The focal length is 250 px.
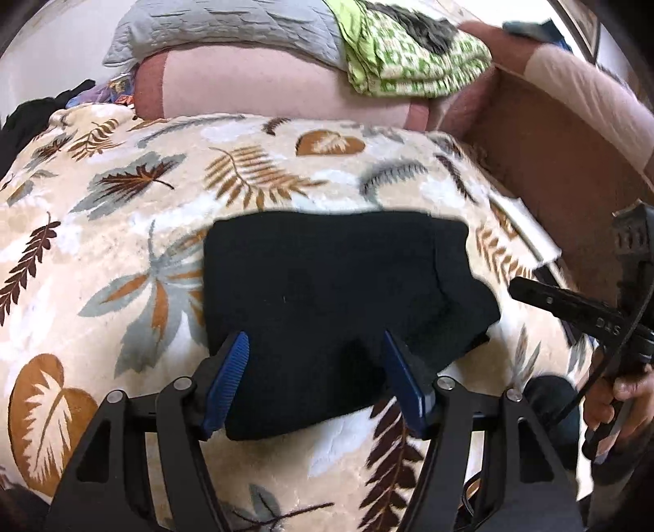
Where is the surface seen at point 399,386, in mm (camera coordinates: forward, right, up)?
(86, 33, -46)

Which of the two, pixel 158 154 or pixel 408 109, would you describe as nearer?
pixel 158 154

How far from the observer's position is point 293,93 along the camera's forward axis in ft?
1.550

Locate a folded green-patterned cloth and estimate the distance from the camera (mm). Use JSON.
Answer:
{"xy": [417, 61], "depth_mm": 392}

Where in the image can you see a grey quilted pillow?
(213, 28)

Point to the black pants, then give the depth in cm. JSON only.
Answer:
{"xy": [327, 278], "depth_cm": 16.9}

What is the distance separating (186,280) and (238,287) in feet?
0.209

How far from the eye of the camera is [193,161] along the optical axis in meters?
0.296

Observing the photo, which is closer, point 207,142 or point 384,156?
point 207,142

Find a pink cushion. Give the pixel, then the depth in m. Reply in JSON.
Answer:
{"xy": [266, 90], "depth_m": 0.454}

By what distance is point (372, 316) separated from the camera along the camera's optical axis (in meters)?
0.157

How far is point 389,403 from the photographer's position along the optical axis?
0.512 feet

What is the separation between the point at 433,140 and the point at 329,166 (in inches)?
16.85

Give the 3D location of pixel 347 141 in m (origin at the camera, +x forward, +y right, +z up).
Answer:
(0.430, 0.062, 0.238)

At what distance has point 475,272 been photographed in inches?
10.50

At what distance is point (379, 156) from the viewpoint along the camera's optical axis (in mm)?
409

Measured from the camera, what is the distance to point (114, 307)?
15.2cm

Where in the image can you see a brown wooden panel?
[551, 163]

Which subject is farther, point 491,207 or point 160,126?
point 491,207

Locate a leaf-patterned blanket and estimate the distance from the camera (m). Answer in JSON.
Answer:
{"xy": [123, 205], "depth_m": 0.219}

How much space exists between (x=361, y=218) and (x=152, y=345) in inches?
7.47

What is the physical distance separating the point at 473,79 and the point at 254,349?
2.737ft

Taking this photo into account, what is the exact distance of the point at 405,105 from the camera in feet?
1.765
